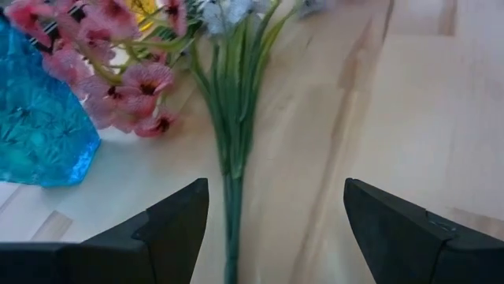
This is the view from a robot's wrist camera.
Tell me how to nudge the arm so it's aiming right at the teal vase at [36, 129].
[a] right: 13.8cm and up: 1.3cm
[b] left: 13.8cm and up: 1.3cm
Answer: [b] left: 13.8cm and up: 1.3cm
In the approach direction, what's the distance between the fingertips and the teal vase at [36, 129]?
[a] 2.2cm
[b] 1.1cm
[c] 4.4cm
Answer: [c] 4.4cm
